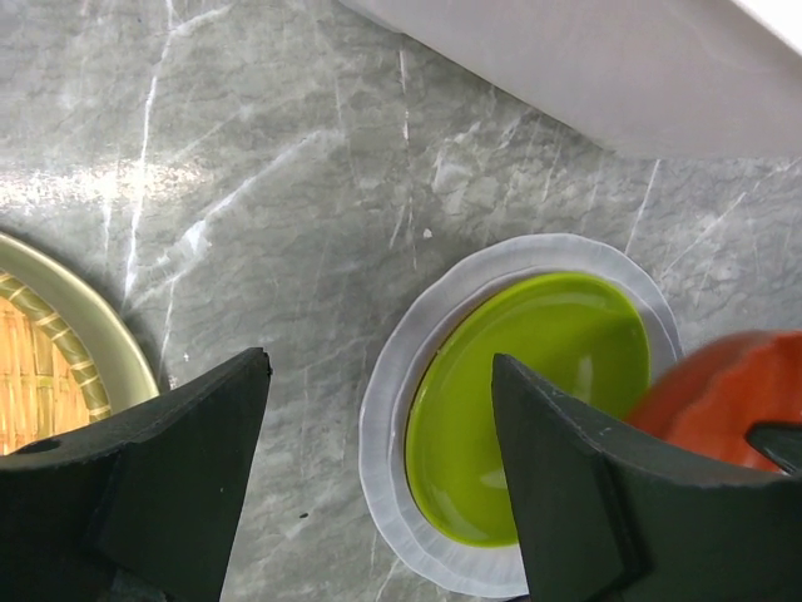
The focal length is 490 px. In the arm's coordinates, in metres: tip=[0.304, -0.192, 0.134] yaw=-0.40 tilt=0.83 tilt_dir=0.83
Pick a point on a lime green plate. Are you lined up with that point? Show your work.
Lime green plate: pixel (569, 325)
Where the gripper would land if it went straight down: (311, 313)
Error right in the picture ≈ 0.116 m
Error up in the picture ≈ -0.002 m
Picture right, in the arm's axes = (cos(yaw), sin(yaw)) = (cos(-0.40), sin(-0.40)) = (0.921, -0.389)
Picture up, in the arm's axes = (-sin(yaw), cos(yaw)) = (0.389, 0.921)
Move = error right × picture right + error up × picture up = 0.116 × (0.921, -0.389) + (-0.002) × (0.389, 0.921) = (0.106, -0.047) m
Target = tip + move = (0.304, -0.192) + (0.106, -0.047) = (0.410, -0.239) m
Distance to move = √(0.106² + (-0.047)²) = 0.116 m
Lined up (within 0.02 m)? 0.116 ≥ 0.02, so no
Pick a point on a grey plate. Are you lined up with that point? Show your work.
Grey plate: pixel (466, 570)
Where the gripper would land if it went straight down: (311, 313)
Error right in the picture ≈ 0.075 m
Error up in the picture ≈ -0.137 m
Picture right, in the arm's axes = (cos(yaw), sin(yaw)) = (cos(-0.40), sin(-0.40)) = (0.921, -0.389)
Picture up, in the arm's axes = (-sin(yaw), cos(yaw)) = (0.389, 0.921)
Move = error right × picture right + error up × picture up = 0.075 × (0.921, -0.389) + (-0.137) × (0.389, 0.921) = (0.016, -0.155) m
Target = tip + move = (0.304, -0.192) + (0.016, -0.155) = (0.320, -0.347) m
Distance to move = √(0.016² + (-0.155)²) = 0.156 m
Lined up (within 0.02 m)? 0.156 ≥ 0.02, so no
